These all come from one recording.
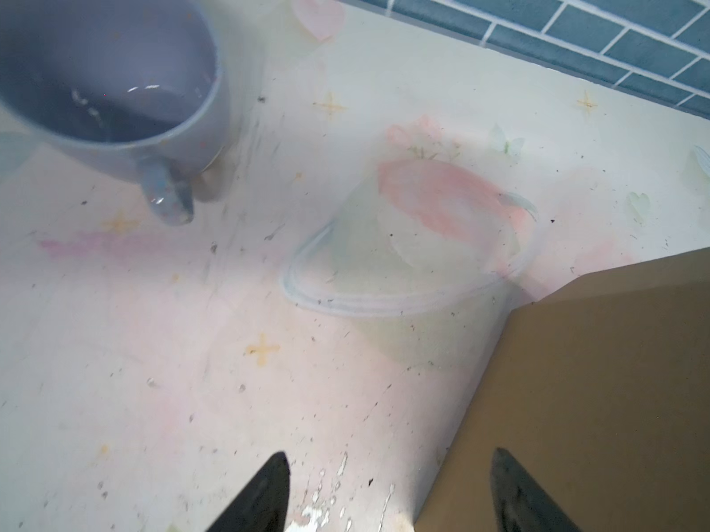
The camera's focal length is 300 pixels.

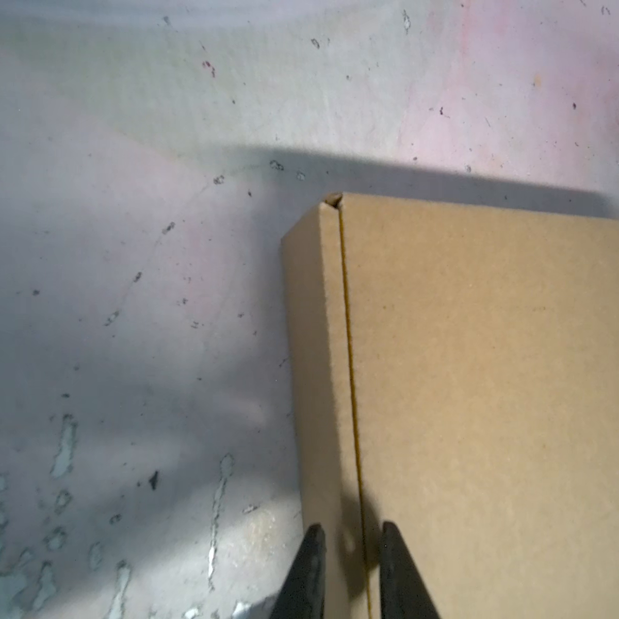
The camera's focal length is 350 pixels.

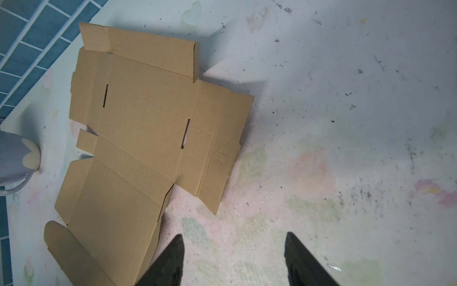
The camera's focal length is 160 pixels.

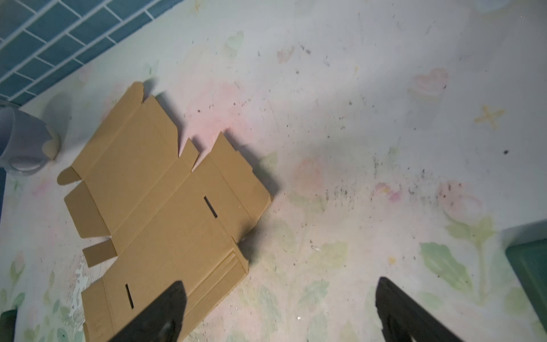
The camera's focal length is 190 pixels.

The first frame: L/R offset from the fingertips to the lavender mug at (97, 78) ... 0.199 meters left
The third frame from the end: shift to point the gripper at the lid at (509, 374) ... 0.059 meters right / 0.021 meters up
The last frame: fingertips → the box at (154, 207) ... 0.320 meters
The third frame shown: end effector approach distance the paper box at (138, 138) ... 0.180 meters
